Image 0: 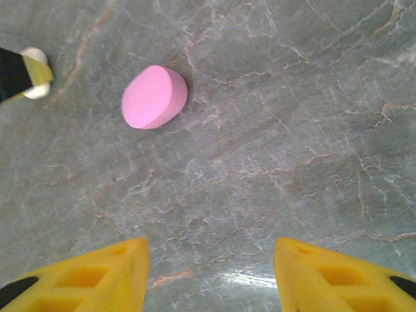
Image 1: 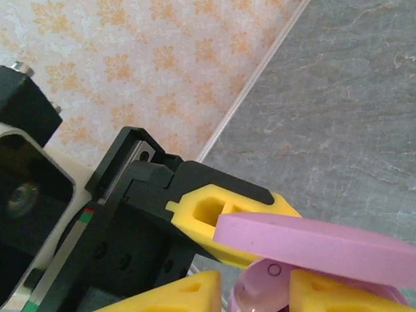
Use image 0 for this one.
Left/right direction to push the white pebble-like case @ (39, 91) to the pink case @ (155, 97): right.
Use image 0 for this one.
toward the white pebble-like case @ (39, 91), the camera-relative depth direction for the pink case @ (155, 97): farther
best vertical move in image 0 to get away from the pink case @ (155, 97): down
